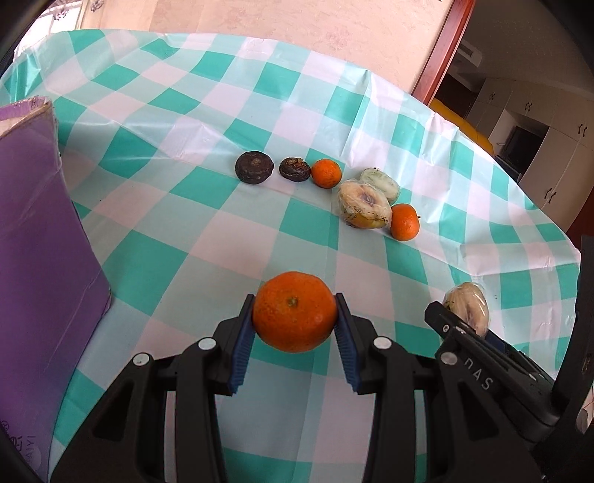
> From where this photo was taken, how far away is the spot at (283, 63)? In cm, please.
26.7 cm.
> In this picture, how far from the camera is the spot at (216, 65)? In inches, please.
10.3 in.
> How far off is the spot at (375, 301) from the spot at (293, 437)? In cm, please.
12.4 cm.
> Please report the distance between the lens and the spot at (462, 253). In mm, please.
289 mm.
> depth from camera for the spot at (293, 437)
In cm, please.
9.2 cm.
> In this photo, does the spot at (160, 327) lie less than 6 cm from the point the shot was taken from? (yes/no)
No.
